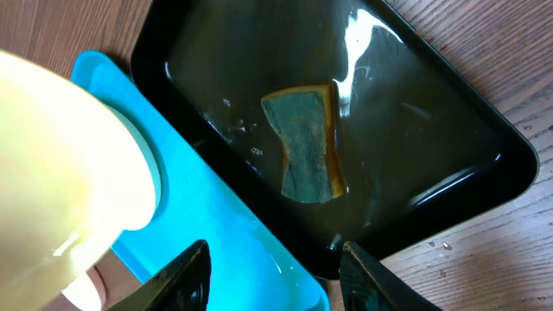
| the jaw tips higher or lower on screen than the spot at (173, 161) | lower |
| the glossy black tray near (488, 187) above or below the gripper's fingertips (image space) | above |
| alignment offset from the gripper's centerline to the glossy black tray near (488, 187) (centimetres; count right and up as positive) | (14.1, -2.4) |
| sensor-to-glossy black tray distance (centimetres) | 18.3 |
